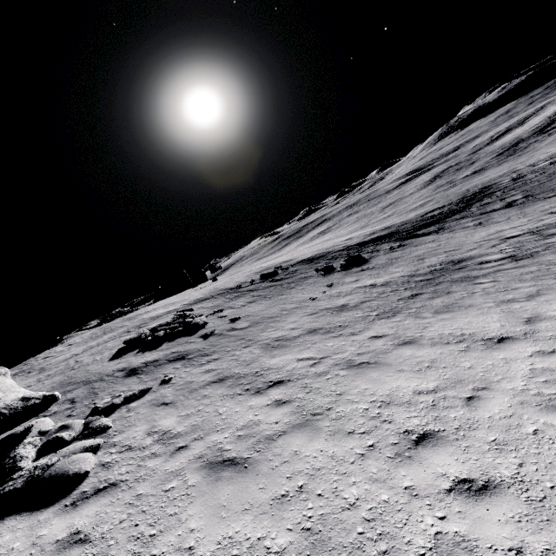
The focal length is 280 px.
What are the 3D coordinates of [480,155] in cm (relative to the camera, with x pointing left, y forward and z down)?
(-4025, 5516, -2422)

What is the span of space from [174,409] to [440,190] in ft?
160

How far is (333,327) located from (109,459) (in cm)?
828

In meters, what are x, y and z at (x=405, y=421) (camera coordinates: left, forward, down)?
(-2.33, 5.10, 2.64)

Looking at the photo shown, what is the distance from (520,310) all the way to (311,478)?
830cm

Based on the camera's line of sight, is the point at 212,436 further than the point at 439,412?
Yes

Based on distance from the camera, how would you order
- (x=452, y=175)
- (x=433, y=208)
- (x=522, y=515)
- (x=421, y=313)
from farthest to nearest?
1. (x=452, y=175)
2. (x=433, y=208)
3. (x=421, y=313)
4. (x=522, y=515)

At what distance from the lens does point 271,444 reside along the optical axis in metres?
5.44

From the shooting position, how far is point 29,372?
842 inches

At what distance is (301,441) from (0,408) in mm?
8192

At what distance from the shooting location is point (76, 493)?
549 centimetres

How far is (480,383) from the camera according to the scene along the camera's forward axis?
5.61 metres

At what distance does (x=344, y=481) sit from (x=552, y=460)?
2.72 meters

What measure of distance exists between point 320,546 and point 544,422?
12.5 ft

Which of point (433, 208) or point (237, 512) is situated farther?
point (433, 208)

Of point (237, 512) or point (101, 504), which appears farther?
point (101, 504)

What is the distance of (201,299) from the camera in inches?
1072

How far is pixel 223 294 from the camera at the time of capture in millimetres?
25906

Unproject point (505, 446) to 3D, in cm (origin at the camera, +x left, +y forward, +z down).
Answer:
(-330, 404, 244)

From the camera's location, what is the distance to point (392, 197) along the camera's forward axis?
66.1 metres

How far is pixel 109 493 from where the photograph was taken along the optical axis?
206 inches

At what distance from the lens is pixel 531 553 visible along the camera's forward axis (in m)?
2.74

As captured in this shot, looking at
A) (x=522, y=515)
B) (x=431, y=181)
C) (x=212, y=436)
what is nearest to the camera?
(x=522, y=515)
